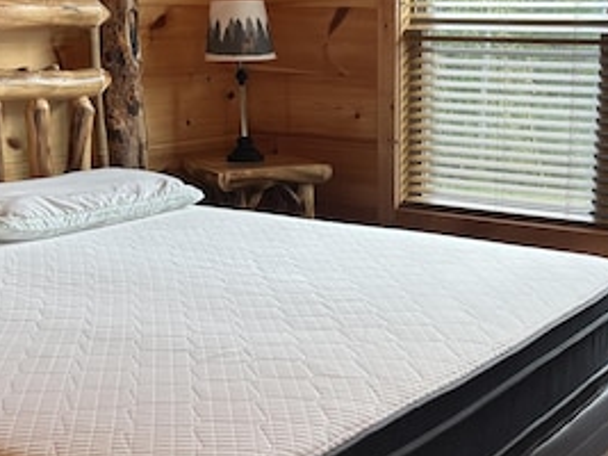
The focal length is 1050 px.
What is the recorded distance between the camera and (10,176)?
3701 millimetres

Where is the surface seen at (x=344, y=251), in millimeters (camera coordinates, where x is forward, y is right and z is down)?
(2937, 117, 67)

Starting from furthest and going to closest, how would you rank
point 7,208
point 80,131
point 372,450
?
point 80,131
point 7,208
point 372,450

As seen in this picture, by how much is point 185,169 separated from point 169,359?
87.7 inches

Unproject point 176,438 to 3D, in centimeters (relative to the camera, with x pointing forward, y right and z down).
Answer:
(171, -20, 34)

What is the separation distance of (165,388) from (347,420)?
14.1 inches

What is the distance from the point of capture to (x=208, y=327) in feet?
7.54

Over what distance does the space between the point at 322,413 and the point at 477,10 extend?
2.48 metres

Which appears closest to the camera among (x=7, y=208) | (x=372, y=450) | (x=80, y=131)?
(x=372, y=450)

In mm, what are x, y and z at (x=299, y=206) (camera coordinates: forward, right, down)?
(4151, -13, -83)

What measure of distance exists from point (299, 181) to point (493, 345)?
1977mm

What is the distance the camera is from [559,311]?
7.84 ft

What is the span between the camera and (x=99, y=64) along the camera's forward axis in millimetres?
3890

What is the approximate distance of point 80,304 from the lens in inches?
98.0

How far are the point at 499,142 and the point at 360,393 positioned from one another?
2.23 metres

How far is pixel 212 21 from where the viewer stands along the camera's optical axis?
4.01m

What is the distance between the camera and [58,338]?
2235mm

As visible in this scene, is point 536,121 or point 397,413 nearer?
point 397,413

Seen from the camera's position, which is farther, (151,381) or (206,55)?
(206,55)

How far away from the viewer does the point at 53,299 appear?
2.53 m

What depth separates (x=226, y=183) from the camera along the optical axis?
3915 millimetres

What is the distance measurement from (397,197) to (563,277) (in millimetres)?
1631

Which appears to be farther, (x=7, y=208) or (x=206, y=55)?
(x=206, y=55)
